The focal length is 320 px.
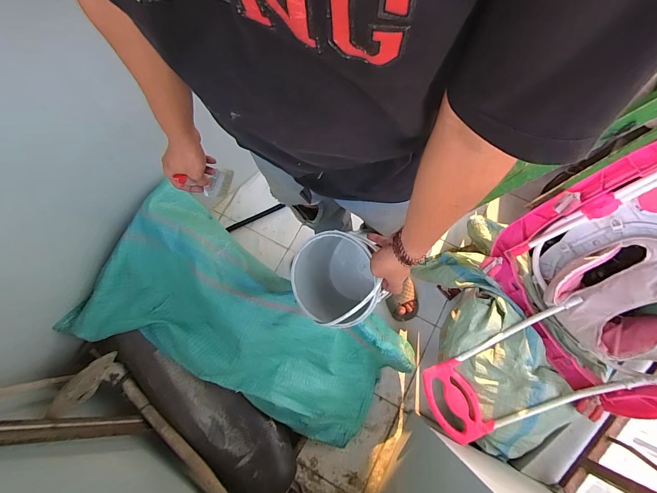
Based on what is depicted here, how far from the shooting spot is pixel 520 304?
917mm

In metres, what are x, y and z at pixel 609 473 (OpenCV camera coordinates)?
(0.737, 0.594, 0.826)

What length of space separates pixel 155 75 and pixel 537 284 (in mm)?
1015

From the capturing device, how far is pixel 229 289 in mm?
804

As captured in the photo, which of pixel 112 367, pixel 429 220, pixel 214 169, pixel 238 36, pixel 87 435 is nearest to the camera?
pixel 238 36

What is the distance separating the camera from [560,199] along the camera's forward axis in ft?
2.480

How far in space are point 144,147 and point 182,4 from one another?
33.54 inches

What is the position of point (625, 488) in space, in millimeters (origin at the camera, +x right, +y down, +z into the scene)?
(733, 599, 779)

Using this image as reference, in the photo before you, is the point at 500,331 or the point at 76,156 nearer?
the point at 76,156

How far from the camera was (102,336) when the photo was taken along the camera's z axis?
0.911m

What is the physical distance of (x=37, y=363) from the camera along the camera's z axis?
0.852m

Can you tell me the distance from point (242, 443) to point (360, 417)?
37.0 cm

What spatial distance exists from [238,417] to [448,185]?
2.962 ft

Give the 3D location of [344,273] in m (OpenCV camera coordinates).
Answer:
(0.039, 0.067, 0.780)

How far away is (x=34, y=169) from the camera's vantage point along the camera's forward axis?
568 mm

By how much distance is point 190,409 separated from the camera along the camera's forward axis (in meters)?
0.899

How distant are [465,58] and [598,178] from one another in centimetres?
77.2

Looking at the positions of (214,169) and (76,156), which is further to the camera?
(76,156)

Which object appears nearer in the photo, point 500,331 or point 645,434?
point 500,331

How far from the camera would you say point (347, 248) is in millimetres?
773

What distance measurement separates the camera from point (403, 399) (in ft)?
3.517

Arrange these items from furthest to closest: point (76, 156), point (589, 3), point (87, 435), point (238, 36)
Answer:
1. point (87, 435)
2. point (76, 156)
3. point (238, 36)
4. point (589, 3)

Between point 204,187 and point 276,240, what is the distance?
616 millimetres
